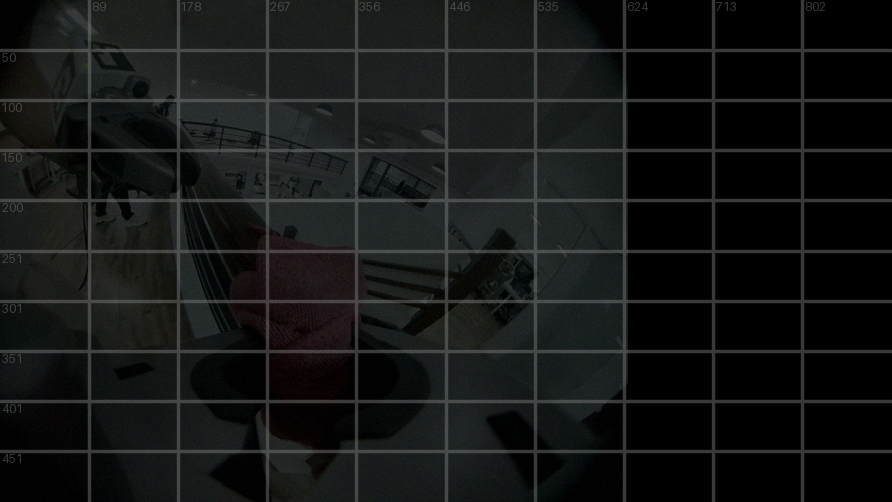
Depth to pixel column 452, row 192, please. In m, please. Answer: 5.14 meters
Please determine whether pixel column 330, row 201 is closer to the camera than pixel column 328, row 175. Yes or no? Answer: yes
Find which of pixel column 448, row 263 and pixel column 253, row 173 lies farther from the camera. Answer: pixel column 253, row 173
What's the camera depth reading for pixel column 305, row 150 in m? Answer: 6.32 meters
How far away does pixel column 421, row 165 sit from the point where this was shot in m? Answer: 5.44 meters
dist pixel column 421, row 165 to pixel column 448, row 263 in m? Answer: 6.47 meters
